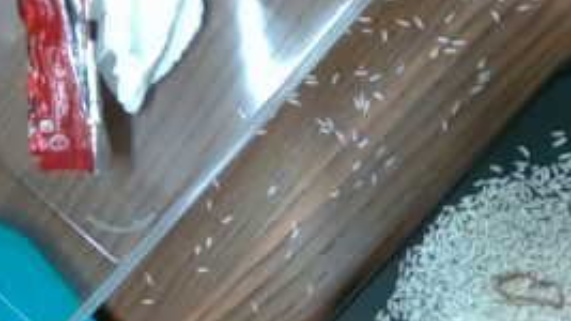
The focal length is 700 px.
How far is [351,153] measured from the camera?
34.9 centimetres

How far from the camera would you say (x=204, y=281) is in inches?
14.49

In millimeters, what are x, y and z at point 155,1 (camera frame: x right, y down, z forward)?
(-64, -78, 334)

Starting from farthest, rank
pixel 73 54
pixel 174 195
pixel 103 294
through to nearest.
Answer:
pixel 174 195, pixel 73 54, pixel 103 294

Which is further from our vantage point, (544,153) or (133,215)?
(133,215)

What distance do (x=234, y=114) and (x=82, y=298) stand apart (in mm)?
133

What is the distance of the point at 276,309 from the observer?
0.36 meters

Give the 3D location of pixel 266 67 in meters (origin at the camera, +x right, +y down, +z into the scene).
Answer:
(-0.010, -0.047, 0.352)

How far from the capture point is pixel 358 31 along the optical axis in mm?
343

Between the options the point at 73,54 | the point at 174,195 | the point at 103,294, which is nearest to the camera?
the point at 103,294

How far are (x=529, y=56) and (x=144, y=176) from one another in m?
0.20

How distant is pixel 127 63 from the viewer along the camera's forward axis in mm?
340

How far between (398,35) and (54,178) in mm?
198

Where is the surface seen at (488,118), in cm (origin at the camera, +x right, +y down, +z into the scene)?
(9.8, -2.0, 33.8)

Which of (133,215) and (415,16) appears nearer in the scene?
(415,16)

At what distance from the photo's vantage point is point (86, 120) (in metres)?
0.33

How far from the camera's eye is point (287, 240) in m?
0.36

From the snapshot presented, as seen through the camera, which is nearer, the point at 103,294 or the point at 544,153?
the point at 103,294

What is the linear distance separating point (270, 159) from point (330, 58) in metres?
0.06

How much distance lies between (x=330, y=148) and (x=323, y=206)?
30 mm

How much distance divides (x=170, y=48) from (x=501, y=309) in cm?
20.7

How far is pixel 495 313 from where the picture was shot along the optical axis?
34.3cm

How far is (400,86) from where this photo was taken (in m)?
0.34
